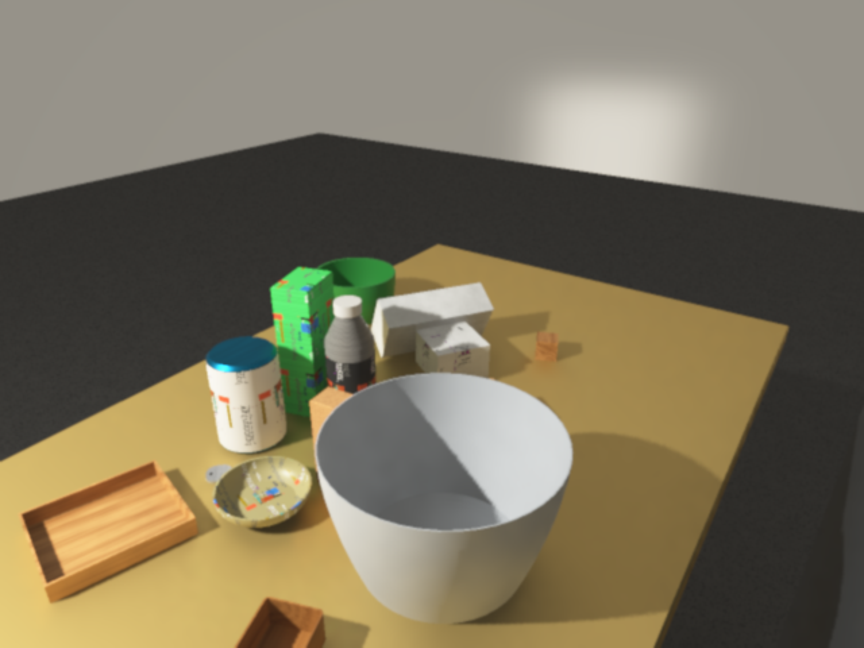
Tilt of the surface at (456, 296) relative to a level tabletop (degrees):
29°
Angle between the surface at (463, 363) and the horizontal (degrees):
90°
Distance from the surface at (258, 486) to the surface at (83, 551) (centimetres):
16.0 cm
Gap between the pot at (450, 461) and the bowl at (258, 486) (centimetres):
4.9 cm
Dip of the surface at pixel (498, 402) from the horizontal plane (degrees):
83°
